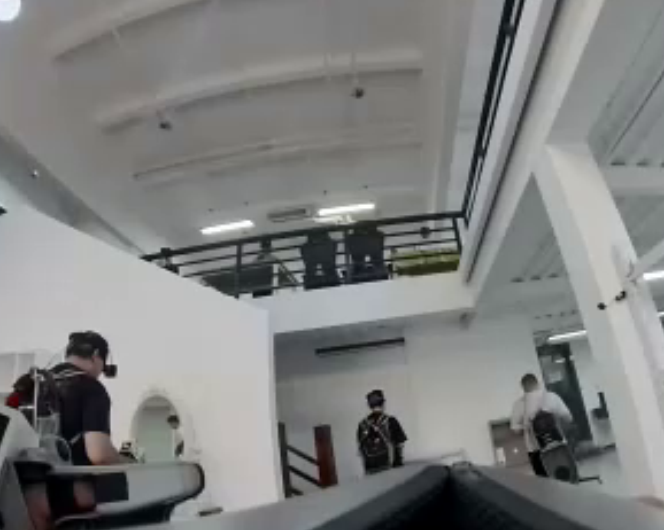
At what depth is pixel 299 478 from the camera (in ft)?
12.355

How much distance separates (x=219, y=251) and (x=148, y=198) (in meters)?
3.625

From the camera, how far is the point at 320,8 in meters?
4.536

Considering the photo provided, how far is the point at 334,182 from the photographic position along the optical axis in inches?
298.09

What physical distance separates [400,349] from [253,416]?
294.3 centimetres

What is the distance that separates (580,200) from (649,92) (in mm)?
939

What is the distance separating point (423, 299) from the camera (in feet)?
12.659

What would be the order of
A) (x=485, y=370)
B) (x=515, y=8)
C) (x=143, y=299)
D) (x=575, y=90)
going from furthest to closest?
(x=485, y=370), (x=143, y=299), (x=515, y=8), (x=575, y=90)

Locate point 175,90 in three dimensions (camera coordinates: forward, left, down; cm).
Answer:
(576.3, 274.6, -289.7)

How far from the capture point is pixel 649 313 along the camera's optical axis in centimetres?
96.5

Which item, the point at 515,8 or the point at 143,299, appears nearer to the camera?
the point at 515,8

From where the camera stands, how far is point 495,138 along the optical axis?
1983 mm

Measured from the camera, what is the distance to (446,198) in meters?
6.162

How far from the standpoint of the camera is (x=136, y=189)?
24.801 ft

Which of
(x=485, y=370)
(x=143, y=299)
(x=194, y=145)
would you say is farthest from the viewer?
(x=194, y=145)

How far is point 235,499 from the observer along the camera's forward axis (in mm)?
2007

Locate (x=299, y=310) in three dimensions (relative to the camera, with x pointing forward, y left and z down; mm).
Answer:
(4148, 383, 530)

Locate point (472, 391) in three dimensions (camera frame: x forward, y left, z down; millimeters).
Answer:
(4342, -1881, 1779)

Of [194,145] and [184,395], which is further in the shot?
[194,145]

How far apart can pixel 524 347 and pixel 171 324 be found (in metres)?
4.490

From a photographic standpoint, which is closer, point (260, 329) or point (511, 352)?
point (260, 329)

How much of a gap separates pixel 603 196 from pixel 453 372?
3770 millimetres

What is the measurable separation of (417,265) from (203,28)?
468.7 centimetres
